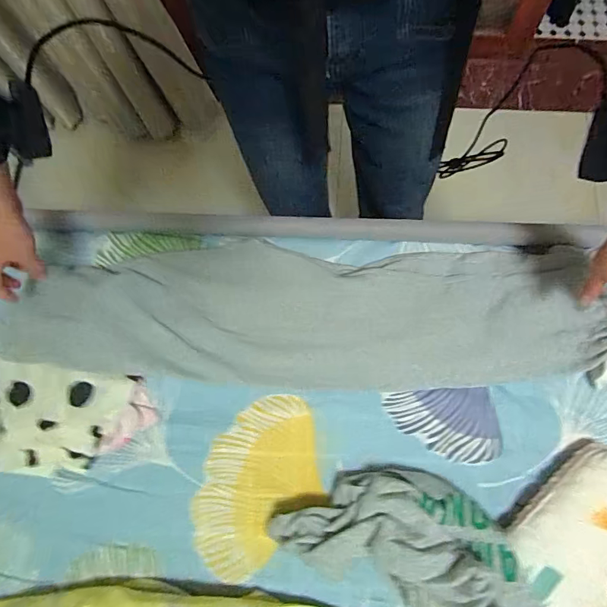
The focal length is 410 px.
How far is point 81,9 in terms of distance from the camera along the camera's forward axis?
0.926m

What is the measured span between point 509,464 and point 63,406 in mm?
638

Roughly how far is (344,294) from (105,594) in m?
0.529

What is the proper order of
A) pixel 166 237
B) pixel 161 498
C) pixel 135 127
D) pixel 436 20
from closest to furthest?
pixel 436 20 → pixel 161 498 → pixel 166 237 → pixel 135 127

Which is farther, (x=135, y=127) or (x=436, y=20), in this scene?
(x=135, y=127)

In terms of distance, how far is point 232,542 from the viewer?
0.584m

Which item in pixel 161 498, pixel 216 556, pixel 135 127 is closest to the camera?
pixel 216 556

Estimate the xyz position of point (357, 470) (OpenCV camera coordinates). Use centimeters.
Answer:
(8.4, 25.1, 59.9)

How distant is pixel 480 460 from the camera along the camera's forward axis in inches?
22.82

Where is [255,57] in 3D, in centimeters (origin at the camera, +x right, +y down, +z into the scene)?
(-5.1, -27.4, 47.7)

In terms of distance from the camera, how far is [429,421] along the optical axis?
0.602 meters

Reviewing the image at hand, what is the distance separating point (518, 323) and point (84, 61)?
3.793ft

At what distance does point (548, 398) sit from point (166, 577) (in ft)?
2.020

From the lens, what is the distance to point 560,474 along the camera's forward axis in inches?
21.14

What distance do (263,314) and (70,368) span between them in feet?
0.899

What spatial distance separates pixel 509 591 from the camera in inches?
18.63

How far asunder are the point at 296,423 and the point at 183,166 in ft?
3.312

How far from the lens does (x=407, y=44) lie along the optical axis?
443 mm

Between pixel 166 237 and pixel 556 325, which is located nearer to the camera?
pixel 556 325

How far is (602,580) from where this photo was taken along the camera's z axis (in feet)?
1.579

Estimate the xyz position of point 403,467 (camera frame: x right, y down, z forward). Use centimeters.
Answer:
(15.3, 24.7, 59.5)

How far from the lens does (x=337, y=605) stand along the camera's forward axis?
1.825 ft
